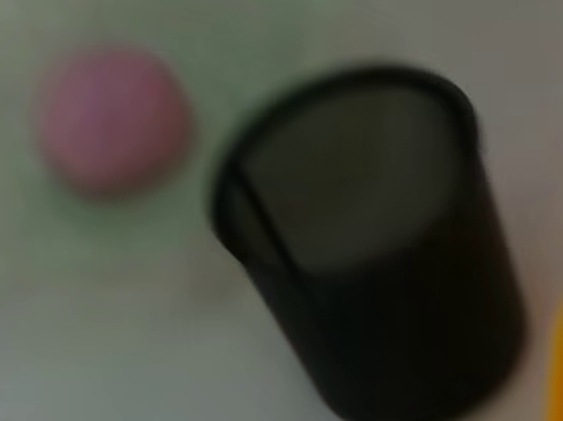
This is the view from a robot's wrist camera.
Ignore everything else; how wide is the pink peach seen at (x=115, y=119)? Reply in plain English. I'd put it at 6.3 cm.
